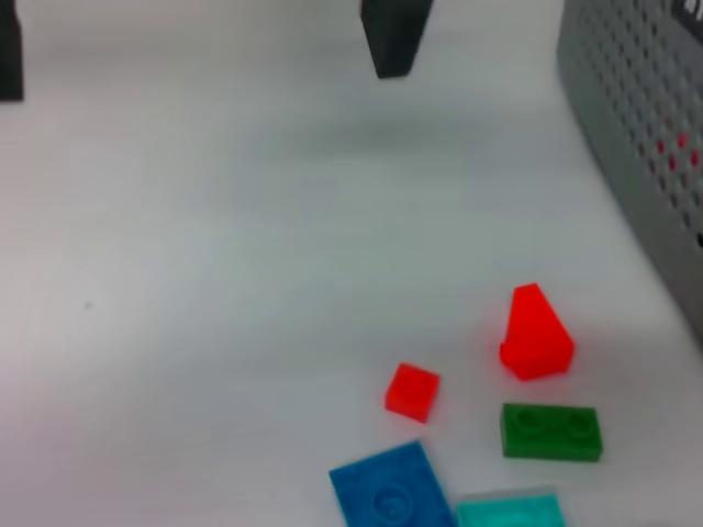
Q: depth from camera for the red wedge at (536,334)
(in centimeters)
A: About 24.0 cm
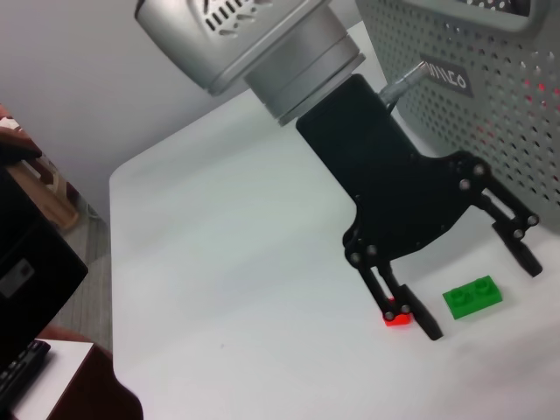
Q: depth from camera for the surface at (416,164)
(in centimeters)
A: About 24.9 cm
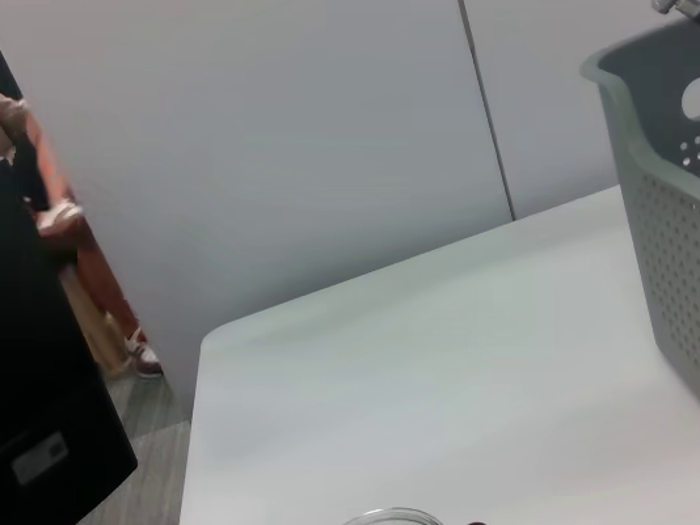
Q: depth from camera for the bin at (683,227)
(in centimeters)
A: About 39.2 cm
